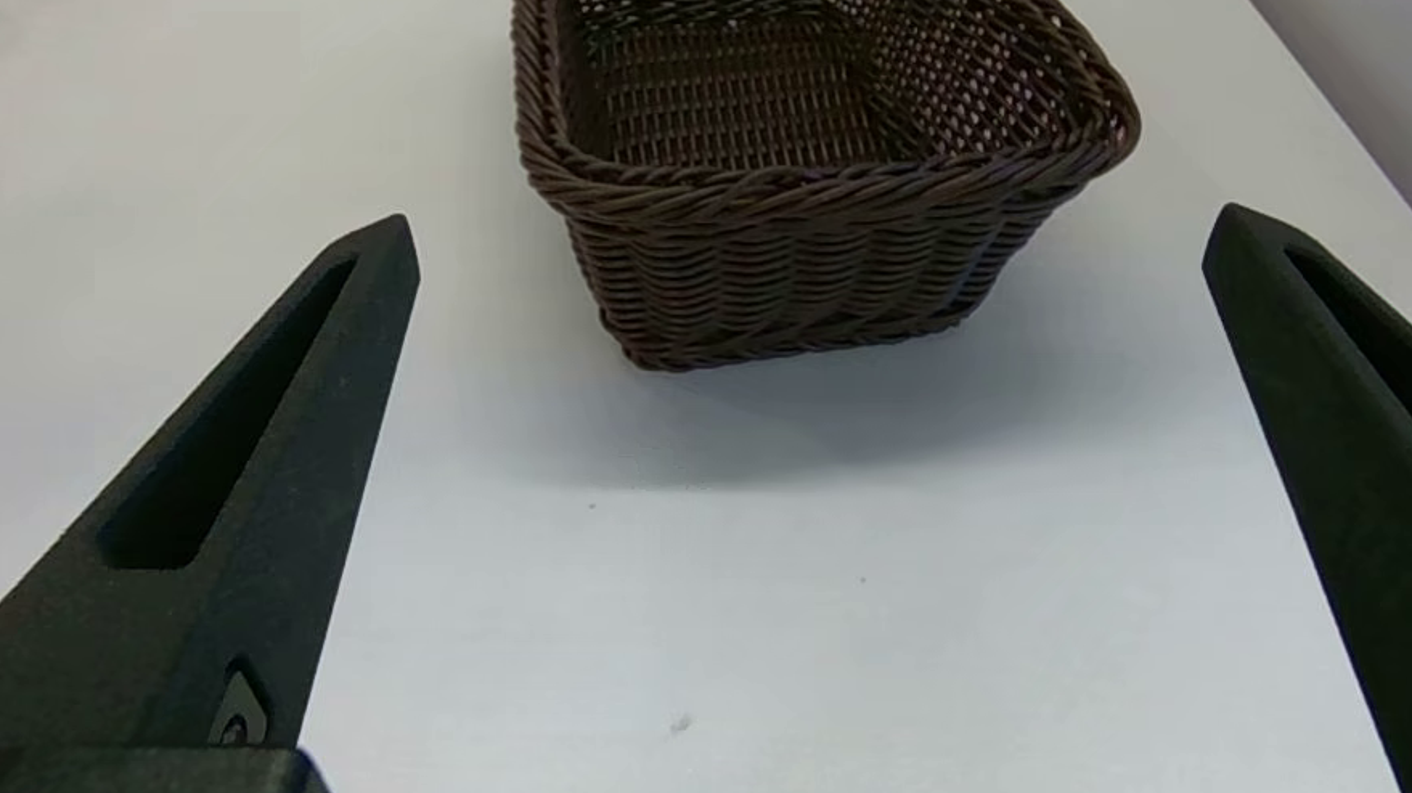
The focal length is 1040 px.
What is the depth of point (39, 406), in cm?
35.6
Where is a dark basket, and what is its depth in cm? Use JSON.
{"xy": [829, 101], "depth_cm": 48.5}
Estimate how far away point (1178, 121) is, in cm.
48.4
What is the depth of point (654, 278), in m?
0.31
